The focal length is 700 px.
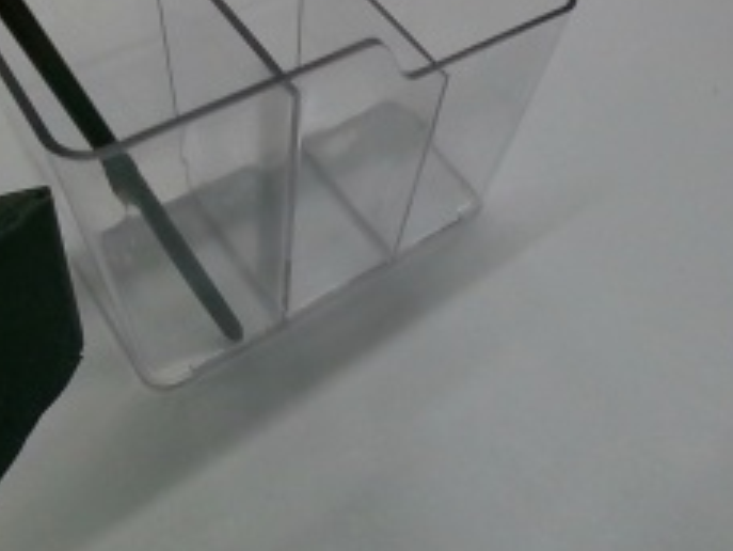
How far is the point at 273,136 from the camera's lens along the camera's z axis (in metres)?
0.132

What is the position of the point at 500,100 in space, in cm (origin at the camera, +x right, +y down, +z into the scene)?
(3.5, -4.6, 18.2)

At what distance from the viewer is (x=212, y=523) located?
17.9cm

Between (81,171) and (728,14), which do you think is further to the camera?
(728,14)

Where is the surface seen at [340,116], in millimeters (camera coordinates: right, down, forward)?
(-5, -32, 141)

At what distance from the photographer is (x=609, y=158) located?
26.2cm

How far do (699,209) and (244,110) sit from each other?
197 mm

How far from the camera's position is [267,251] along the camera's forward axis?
0.168 m

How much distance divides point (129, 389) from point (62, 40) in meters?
0.093

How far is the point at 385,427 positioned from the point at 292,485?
3.1cm

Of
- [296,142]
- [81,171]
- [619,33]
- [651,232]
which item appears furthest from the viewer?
[619,33]

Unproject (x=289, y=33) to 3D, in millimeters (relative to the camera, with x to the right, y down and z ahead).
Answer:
(-22, -69, 201)

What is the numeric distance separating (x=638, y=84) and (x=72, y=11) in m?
0.222

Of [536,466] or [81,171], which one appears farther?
[536,466]

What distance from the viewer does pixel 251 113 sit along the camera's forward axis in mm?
122

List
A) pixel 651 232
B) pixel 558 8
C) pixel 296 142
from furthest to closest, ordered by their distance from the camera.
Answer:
pixel 651 232 > pixel 558 8 > pixel 296 142

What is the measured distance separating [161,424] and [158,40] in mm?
101

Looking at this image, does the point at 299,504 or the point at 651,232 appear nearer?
the point at 299,504

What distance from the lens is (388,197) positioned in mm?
185

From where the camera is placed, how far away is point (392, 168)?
0.571ft

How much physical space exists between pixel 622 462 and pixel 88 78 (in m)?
0.178

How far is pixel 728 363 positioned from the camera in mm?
222

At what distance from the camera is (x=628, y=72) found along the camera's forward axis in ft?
0.948
